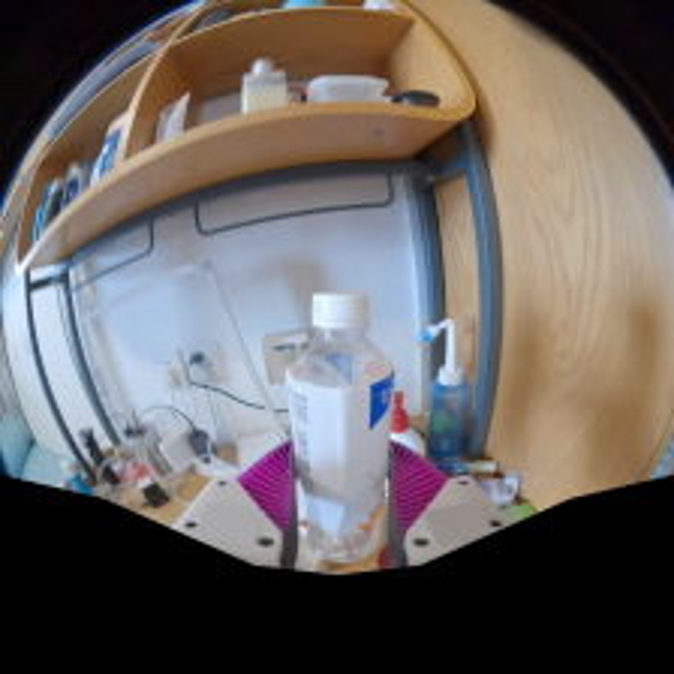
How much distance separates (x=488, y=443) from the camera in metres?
0.367

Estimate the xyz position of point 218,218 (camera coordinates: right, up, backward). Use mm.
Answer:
(-225, 219, -419)

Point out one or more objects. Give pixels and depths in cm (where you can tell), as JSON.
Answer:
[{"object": "spray bottle", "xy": [449, 407], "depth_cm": 36.3}, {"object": "clear plastic water bottle", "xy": [338, 416]}, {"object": "wooden shelf", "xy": [257, 142], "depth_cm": 21.5}, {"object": "wooden panel", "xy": [573, 272]}]

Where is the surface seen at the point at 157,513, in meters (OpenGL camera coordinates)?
(-0.343, -0.337, -0.309)

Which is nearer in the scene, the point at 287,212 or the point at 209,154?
the point at 209,154

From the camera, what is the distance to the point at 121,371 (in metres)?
0.461

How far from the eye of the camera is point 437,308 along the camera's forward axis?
46.9cm

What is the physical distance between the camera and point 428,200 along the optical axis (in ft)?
1.349

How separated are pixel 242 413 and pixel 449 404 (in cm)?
41.3

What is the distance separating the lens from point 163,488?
0.373m

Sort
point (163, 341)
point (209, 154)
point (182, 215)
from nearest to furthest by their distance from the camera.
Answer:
point (209, 154), point (182, 215), point (163, 341)

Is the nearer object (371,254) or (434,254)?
(434,254)

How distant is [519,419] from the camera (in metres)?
0.289

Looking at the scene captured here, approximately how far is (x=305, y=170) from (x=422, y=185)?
0.221m

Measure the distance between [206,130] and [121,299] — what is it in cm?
35.1

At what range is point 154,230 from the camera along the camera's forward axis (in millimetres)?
399

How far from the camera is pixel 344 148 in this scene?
27.3 centimetres

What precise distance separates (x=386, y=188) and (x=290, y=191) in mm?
181
